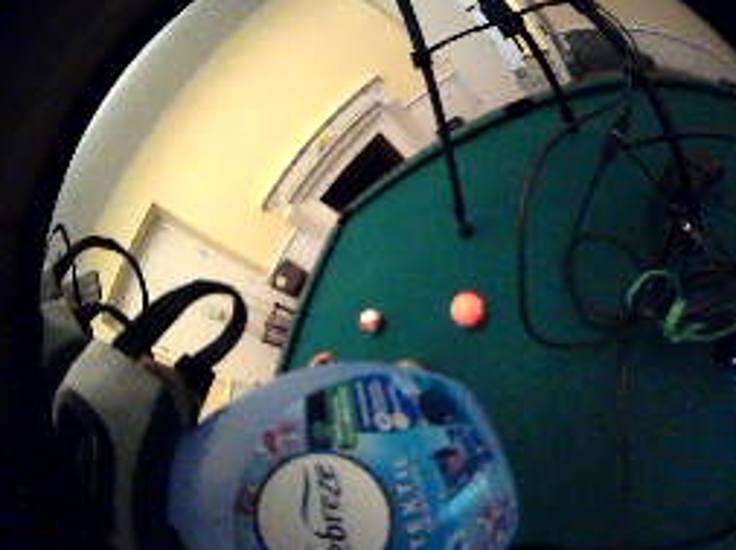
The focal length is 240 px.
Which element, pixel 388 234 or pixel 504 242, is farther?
pixel 388 234

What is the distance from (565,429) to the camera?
0.168 metres

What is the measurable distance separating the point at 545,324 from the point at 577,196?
0.260 m

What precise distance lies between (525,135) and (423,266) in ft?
1.667

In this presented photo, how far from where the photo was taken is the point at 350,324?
0.737 m

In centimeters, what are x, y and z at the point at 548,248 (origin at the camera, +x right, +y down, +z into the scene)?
(29.4, -5.2, 31.6)

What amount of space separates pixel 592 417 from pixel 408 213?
0.780 meters

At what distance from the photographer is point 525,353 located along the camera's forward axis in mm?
270

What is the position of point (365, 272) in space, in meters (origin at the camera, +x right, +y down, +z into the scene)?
(-0.011, -0.011, 0.857)

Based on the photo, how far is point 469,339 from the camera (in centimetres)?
36.4

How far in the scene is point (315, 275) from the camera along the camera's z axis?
1.322 metres

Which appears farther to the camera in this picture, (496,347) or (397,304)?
(397,304)

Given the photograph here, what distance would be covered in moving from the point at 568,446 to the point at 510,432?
8.5cm

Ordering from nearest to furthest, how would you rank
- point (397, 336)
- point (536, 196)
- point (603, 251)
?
point (603, 251) → point (536, 196) → point (397, 336)

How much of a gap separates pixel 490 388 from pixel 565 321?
0.148 m

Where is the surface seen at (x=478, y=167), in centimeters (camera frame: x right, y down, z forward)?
(31.6, -33.7, 62.4)

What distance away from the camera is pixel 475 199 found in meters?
0.550

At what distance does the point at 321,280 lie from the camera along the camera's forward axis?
4.144 ft

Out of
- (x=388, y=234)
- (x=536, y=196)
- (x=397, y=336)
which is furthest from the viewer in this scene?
(x=388, y=234)

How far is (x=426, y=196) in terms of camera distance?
791mm

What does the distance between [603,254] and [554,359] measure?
0.176 m

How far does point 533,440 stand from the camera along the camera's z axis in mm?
193

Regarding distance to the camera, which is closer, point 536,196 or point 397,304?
point 536,196
